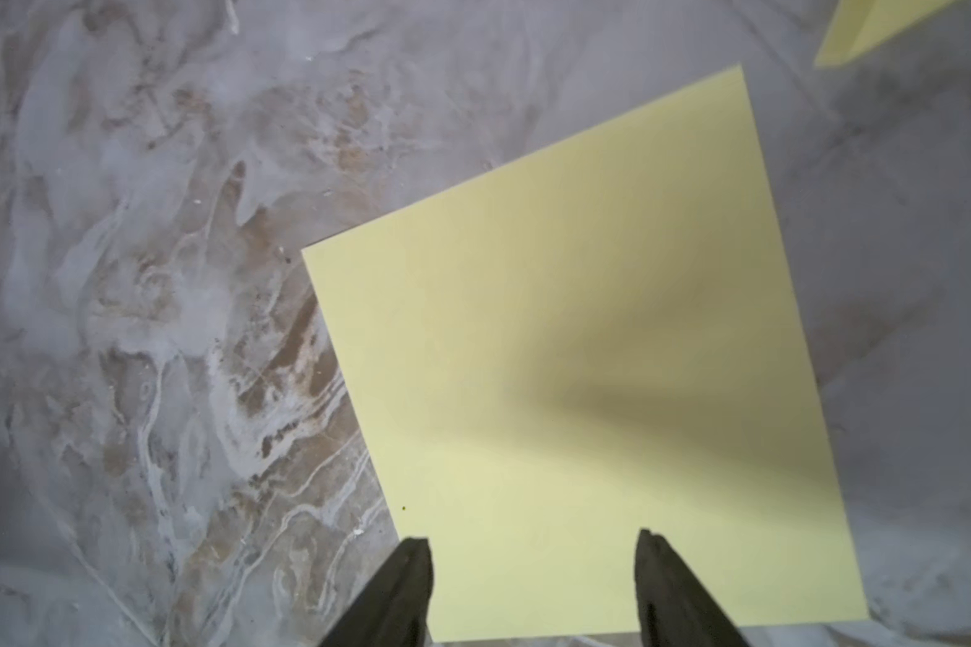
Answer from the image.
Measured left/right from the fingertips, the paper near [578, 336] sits twelve millimetres right.
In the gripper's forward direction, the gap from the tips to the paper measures forty-eight millimetres.
